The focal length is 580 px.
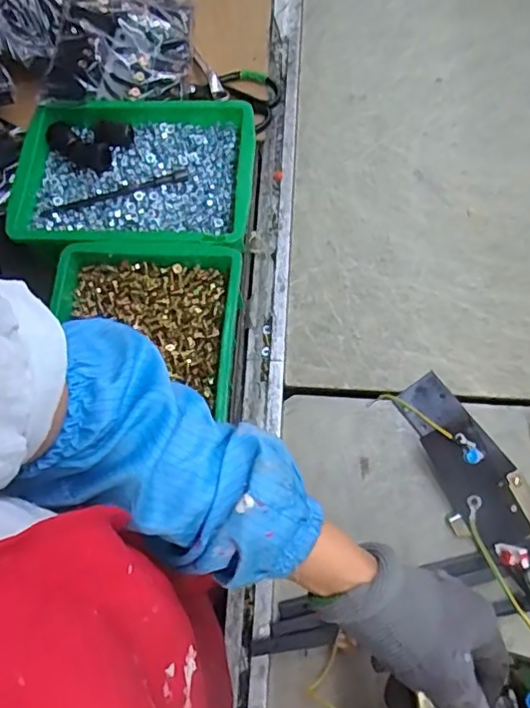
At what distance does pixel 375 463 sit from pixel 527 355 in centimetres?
19.4

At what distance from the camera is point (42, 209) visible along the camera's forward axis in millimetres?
607

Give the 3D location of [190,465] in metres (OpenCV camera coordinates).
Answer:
(-0.042, 0.062, 0.328)

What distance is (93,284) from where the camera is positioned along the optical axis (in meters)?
0.57

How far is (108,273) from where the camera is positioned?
22.38 inches

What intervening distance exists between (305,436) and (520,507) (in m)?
0.20

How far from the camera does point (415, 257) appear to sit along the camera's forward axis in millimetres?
633

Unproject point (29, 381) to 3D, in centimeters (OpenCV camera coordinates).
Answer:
(-9.9, 1.1, 24.2)

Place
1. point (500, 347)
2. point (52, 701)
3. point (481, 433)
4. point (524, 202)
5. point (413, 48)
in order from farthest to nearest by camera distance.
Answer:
point (413, 48) → point (524, 202) → point (500, 347) → point (481, 433) → point (52, 701)

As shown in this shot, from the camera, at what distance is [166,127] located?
2.070 feet

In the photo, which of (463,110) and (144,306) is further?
(463,110)

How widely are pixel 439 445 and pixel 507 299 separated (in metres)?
0.19

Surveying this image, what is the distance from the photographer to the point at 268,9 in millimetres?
748

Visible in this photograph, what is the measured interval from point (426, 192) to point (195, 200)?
10.67 inches

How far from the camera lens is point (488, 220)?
2.141 ft

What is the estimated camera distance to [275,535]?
1.044 ft

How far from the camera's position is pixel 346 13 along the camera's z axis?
0.75m

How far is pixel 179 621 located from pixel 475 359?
415 millimetres

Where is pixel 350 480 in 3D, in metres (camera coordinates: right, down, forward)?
(0.081, 0.119, 0.555)

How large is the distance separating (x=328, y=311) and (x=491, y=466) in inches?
8.57

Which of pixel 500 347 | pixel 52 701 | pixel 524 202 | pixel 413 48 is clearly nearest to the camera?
pixel 52 701

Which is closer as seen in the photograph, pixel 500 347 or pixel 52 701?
pixel 52 701

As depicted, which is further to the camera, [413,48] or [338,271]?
[413,48]
